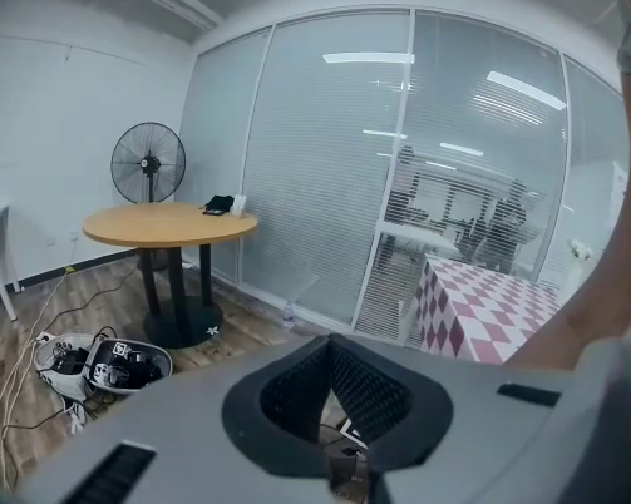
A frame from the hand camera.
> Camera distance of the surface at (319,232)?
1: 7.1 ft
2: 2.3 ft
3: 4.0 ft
3
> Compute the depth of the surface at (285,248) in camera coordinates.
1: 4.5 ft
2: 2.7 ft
1
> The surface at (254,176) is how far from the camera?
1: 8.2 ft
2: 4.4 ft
2
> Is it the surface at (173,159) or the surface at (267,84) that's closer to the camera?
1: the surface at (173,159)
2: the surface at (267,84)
2
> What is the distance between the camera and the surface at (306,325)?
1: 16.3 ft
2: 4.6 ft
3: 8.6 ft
2
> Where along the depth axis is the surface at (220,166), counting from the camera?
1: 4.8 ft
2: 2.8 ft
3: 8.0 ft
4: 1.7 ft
1
